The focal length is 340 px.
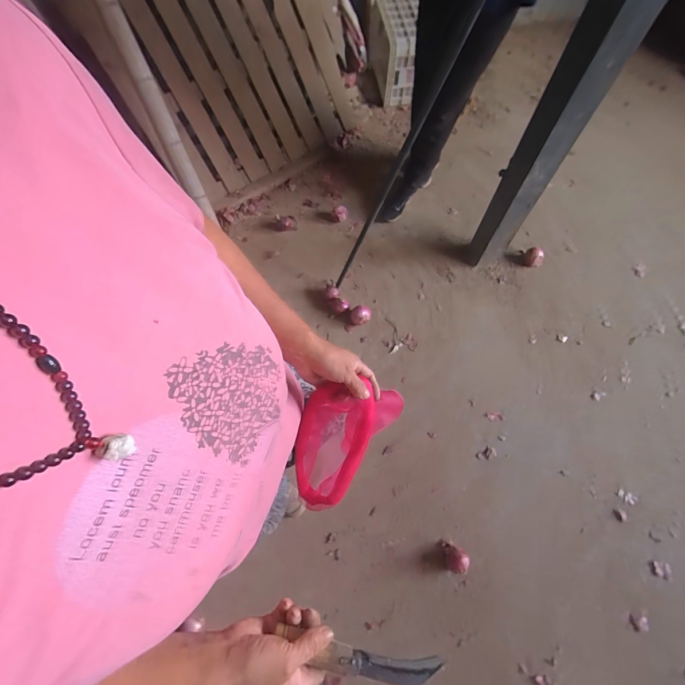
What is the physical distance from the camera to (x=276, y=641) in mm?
350

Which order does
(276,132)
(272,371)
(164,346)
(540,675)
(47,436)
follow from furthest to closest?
(276,132), (540,675), (272,371), (164,346), (47,436)

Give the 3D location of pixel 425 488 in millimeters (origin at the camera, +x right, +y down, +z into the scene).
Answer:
(318, 557, 1278)

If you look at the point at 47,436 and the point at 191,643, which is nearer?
the point at 47,436

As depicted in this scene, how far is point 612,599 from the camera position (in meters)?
1.110

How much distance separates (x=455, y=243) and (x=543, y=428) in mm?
938

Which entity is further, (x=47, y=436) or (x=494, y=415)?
(x=494, y=415)

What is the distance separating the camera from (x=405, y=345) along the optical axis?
1492 millimetres

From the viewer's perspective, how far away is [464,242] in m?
1.665

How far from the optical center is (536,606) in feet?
3.651

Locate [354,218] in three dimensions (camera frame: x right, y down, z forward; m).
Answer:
(0.060, -0.630, 1.699)

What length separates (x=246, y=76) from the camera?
1.550 m

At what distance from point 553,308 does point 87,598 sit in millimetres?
1749

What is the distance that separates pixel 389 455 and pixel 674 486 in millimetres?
1049

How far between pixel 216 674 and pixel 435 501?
3.564ft

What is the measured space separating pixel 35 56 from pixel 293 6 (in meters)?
1.883

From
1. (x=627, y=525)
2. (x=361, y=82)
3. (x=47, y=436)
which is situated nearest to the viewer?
(x=47, y=436)

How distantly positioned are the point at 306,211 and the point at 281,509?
1.452 m

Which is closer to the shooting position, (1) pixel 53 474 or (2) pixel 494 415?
(1) pixel 53 474

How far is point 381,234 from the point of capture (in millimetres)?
1712

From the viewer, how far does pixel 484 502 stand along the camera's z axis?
1.233 metres

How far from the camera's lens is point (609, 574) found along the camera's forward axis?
1.137 meters

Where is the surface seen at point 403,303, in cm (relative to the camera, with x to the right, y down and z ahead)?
(27.9, -18.1, 154.5)
